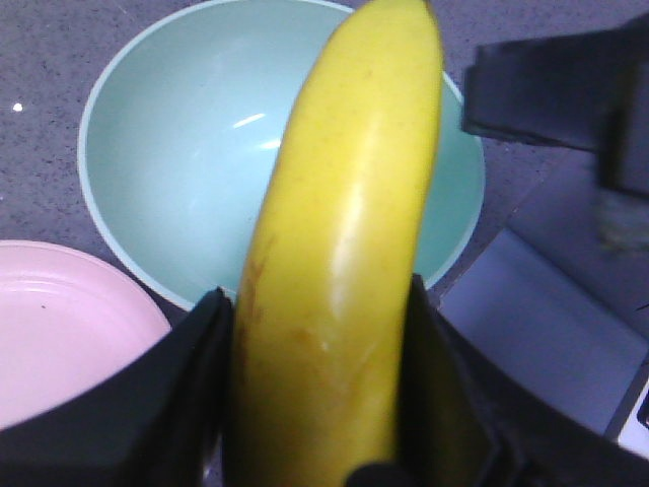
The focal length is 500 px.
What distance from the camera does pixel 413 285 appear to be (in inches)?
4.73

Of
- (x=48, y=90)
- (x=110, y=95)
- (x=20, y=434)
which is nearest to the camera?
(x=20, y=434)

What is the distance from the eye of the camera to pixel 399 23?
0.119 metres

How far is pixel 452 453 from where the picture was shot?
3.20 inches

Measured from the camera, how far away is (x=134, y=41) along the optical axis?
259 mm

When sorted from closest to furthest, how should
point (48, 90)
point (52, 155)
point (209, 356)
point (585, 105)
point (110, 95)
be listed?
point (209, 356) → point (585, 105) → point (110, 95) → point (52, 155) → point (48, 90)

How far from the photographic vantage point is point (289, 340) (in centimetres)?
9.9

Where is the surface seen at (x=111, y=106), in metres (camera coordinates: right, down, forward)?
(-0.108, -0.058, 0.252)

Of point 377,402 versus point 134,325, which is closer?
point 377,402

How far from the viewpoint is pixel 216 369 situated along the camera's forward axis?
102 millimetres

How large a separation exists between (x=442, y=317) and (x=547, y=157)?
327 mm

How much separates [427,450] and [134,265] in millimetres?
149

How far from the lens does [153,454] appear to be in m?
0.070

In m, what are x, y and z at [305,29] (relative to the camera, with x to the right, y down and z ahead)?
(-0.012, -0.116, 0.304)

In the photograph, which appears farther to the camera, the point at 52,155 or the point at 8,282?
the point at 52,155

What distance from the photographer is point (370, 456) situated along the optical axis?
0.326 ft

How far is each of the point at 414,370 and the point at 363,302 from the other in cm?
1.9

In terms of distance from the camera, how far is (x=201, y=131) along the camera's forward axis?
319 millimetres

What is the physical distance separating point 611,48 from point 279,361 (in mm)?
133

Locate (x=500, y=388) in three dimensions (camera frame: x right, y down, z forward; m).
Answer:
(0.029, 0.028, 0.083)

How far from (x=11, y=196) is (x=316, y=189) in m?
0.283

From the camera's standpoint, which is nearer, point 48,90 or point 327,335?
point 327,335

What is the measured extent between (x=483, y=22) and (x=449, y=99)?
218 mm
